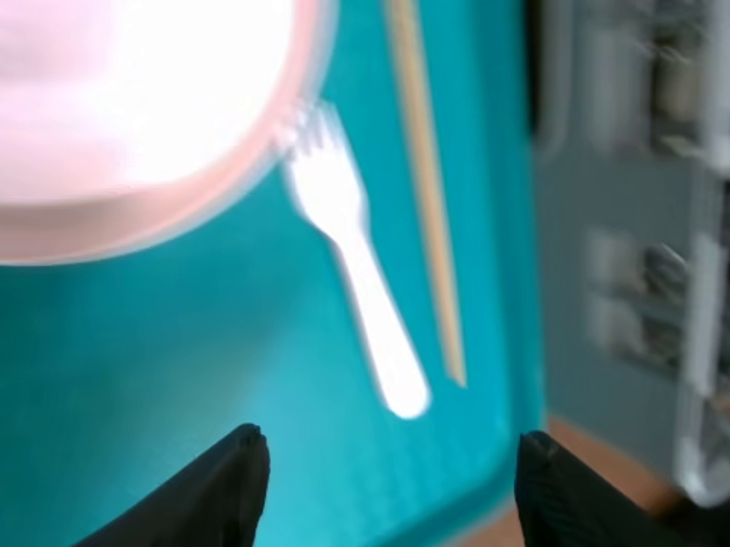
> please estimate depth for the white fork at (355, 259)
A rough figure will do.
Close to 9 inches.
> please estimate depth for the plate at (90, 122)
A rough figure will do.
Close to 7 inches.
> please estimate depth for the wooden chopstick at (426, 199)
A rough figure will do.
Close to 9 inches.
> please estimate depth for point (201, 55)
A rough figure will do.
Close to 7 inches.
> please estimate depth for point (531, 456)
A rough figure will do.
Close to 3 inches.
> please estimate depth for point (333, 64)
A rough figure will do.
Close to 8 inches.
